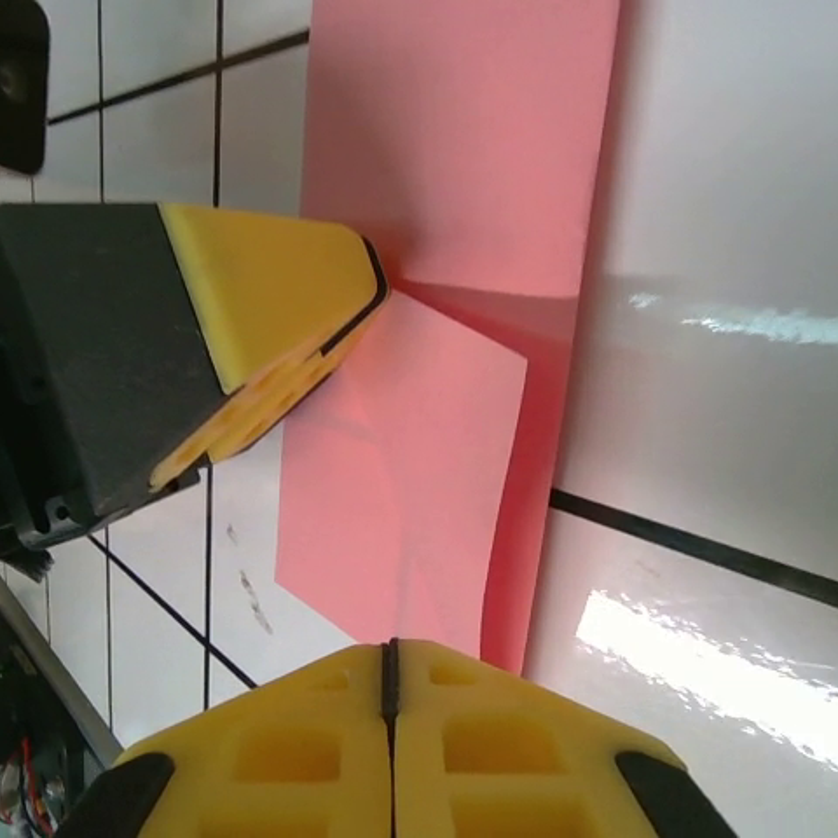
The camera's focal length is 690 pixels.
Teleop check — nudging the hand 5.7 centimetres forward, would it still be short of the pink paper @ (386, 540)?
Yes.
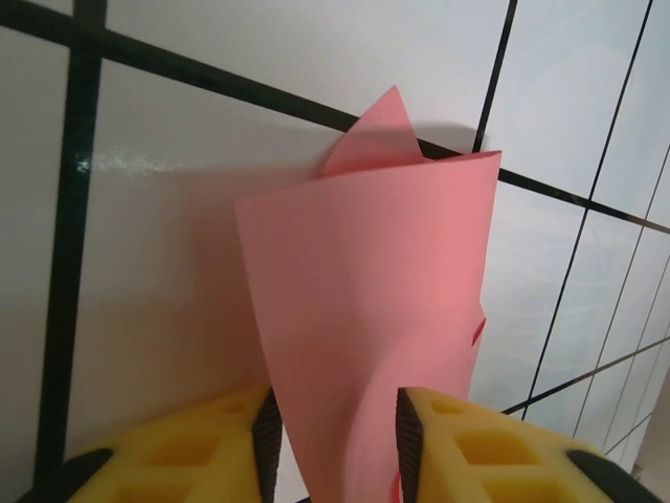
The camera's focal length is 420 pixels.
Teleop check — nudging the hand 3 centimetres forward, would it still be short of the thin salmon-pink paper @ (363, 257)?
No.
